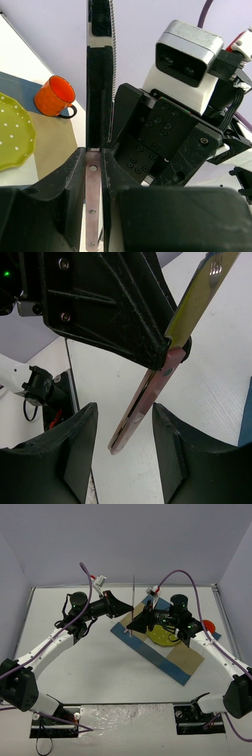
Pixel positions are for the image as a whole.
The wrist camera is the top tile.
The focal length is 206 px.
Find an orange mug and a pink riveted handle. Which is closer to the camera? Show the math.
Orange mug: pixel (54, 97), depth ~ 53.3 cm
Pink riveted handle: pixel (92, 181), depth ~ 14.9 cm
Compare the depths: 14.9 < 53.3
Closer to the camera: pink riveted handle
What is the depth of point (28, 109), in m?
0.546
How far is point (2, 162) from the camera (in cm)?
41.8
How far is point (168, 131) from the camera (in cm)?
18.3
